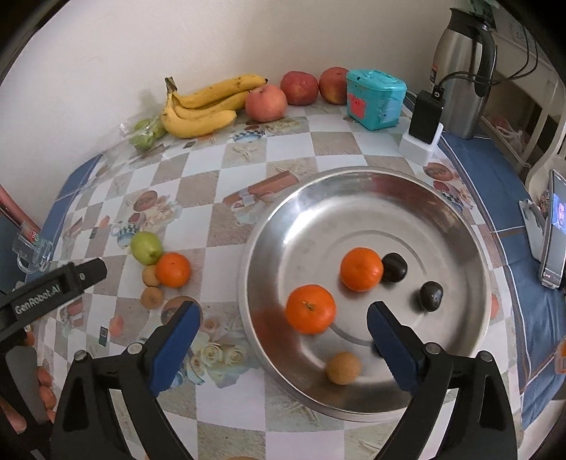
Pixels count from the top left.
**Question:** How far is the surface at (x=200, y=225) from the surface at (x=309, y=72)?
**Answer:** 39.3cm

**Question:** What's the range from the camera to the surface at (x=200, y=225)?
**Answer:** 24.5cm

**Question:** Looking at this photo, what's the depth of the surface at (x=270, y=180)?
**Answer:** 26.1cm

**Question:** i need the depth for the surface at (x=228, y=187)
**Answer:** 26.7cm

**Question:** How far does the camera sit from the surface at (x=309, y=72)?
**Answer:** 35.6cm

